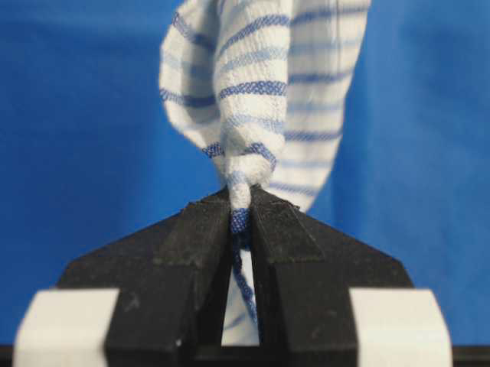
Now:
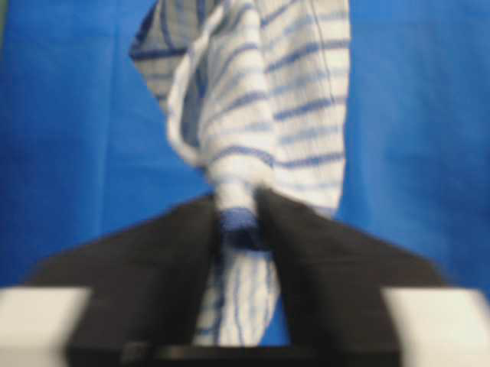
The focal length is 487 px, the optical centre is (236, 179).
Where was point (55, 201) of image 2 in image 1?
out of view
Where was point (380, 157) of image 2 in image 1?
[391, 33]
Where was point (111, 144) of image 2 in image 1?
out of view
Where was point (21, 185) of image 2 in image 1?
out of view
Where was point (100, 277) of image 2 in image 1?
on the gripper
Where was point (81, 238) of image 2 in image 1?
on the gripper
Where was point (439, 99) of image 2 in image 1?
out of view
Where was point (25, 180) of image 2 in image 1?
out of view
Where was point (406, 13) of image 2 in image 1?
out of view
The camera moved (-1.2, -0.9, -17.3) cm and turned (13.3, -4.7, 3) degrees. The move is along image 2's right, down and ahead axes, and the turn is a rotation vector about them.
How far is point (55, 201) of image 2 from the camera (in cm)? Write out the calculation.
Match in image 1: out of view, so can't triangulate
Depth: about 61.3 cm
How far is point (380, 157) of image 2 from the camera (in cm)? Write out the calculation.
Match in image 1: (391, 33)
Lens distortion: small
Corrected for the turn = (391, 33) rotated by (-13.3, 4.7, -3) degrees = (424, 139)
Shift in x = 424 - 380 = 44 px
Pixels from centre = 424 - 236 = 188 px
Depth = (focal length * move right - pixels from centre * move ahead) / shift = (487 * (-1.2) - 188 * (-17.3)) / 44 = (-584.4 - (-3252.4)) / 44 = 2668 / 44 = 60.6 cm
